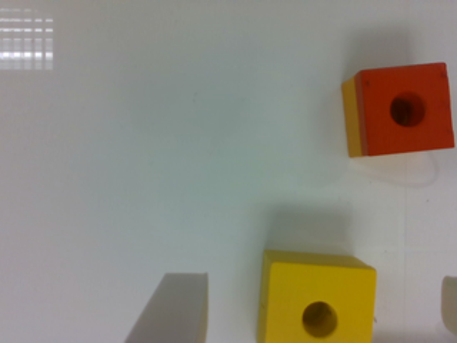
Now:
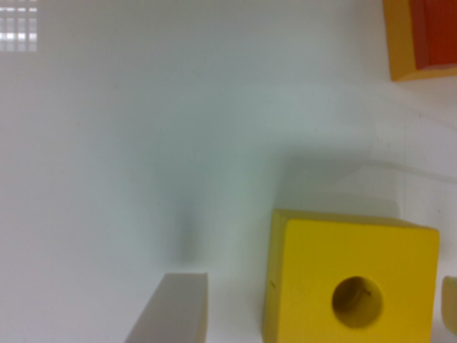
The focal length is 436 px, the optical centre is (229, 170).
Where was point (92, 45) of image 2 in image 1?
[134, 133]
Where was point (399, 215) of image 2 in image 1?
[355, 254]
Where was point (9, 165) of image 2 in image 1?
[75, 218]
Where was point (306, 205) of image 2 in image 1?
[287, 246]
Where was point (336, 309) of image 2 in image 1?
[305, 323]
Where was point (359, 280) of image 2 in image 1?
[322, 303]
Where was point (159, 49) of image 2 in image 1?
[182, 135]
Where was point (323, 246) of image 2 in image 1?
[296, 280]
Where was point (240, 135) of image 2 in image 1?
[240, 196]
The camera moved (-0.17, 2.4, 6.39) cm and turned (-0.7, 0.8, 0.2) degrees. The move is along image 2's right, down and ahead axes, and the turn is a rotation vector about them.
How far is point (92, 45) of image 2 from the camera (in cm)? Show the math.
Same point in image 1: (134, 133)
Lens distortion: small
Without the rotation = (134, 133) rotated by (0.7, -0.8, -0.2) degrees = (127, 128)
Disparity in y = 128 − 45 = 83 px
Pixels from centre = 128 − 170 = -42 px
Depth = (focal length × move down − pixels from centre × move ahead) / disparity = (436 × 2.4 − (-42) × 6.39) / 83 = (1046.4 − (-268.38)) / 83 = 1314.78 / 83 = 15.8 cm
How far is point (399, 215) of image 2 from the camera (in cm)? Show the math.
Same point in image 1: (355, 254)
Lens distortion: small
Without the rotation = (355, 254) rotated by (0.7, -0.8, -0.2) degrees = (348, 248)
Disparity in x = 348 − 399 = -51 px
Pixels from centre = 348 − 229 = 119 px
Depth = (focal length × move right − pixels from centre × move ahead) / disparity = (436 × (-0.17) − 119 × 6.39) / (-51) = (-74.12 − 760.41) / (-51) = -834.53 / (-51) = 16.4 cm
